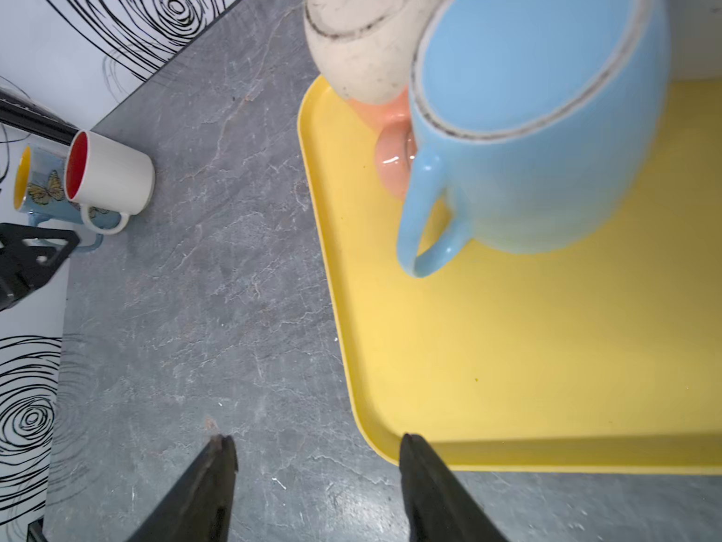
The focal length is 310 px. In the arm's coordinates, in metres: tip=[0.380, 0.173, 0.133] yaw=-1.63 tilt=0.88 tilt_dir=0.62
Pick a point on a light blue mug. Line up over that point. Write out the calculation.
Light blue mug: pixel (539, 73)
Spot straight below the gripper: (433, 390)
Gap right in the image ≈ 0.066 m
Gap up in the image ≈ 0.095 m
Image right, in the arm's axes = (cos(yaw), sin(yaw)) = (cos(-1.63), sin(-1.63)) = (-0.059, -0.998)
Image up, in the arm's axes = (-sin(yaw), cos(yaw)) = (0.998, -0.059)
Move = gap right · image right + gap up · image up = 0.066 · (-0.059, -0.998) + 0.095 · (0.998, -0.059) = (0.091, -0.071) m
Target = tip + move = (0.380, 0.173) + (0.091, -0.071) = (0.471, 0.102) m
Distance to move = √(0.091² + (-0.071)²) = 0.115 m
Lined up already (within 0.02 m)? 0.115 ≥ 0.02, so no
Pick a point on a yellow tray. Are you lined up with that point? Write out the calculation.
Yellow tray: pixel (586, 358)
Spot straight below the gripper: (433, 390)
Gap right in the image ≈ 0.074 m
Gap up in the image ≈ 0.020 m
Image right, in the arm's axes = (cos(yaw), sin(yaw)) = (cos(-1.63), sin(-1.63)) = (-0.059, -0.998)
Image up, in the arm's axes = (-sin(yaw), cos(yaw)) = (0.998, -0.059)
Move = gap right · image right + gap up · image up = 0.074 · (-0.059, -0.998) + 0.020 · (0.998, -0.059) = (0.016, -0.075) m
Target = tip + move = (0.380, 0.173) + (0.016, -0.075) = (0.396, 0.098) m
Distance to move = √(0.016² + (-0.075)²) = 0.077 m
Lined up (within 0.02 m)? 0.077 ≥ 0.02, so no
